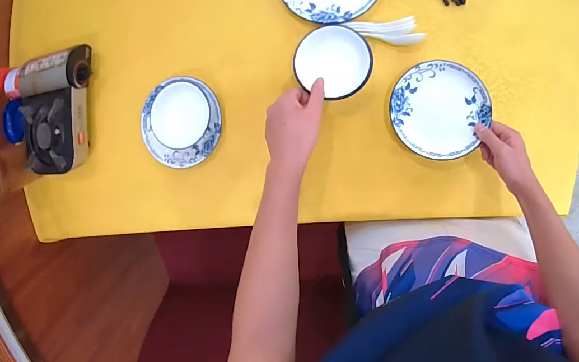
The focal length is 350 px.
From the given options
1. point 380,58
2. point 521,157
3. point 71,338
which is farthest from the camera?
point 71,338

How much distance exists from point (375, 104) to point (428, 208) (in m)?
0.21

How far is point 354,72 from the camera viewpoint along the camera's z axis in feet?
1.57

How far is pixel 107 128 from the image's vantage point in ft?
2.06

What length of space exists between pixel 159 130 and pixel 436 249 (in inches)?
19.39

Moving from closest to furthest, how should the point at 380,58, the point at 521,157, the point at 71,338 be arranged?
the point at 521,157, the point at 380,58, the point at 71,338

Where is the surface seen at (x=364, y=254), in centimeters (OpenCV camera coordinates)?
(13.1, 12.9, 58.3)

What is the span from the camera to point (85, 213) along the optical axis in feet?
2.26

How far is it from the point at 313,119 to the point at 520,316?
36.8 centimetres

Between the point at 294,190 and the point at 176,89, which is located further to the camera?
the point at 176,89

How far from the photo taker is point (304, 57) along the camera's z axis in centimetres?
49.0

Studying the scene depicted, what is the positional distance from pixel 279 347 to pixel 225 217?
0.34 metres

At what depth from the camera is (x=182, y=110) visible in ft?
1.80

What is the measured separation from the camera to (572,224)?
1198mm

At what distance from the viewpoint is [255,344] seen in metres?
0.36

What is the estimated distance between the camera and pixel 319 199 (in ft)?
2.01

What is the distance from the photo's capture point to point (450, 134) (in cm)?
50.1

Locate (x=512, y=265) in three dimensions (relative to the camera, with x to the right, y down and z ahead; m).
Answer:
(0.335, 0.121, 0.431)

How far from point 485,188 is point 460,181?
53mm

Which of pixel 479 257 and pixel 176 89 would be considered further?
pixel 176 89

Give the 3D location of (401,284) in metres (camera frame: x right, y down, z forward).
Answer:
(0.152, 0.141, 0.436)

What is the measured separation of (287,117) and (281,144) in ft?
0.12
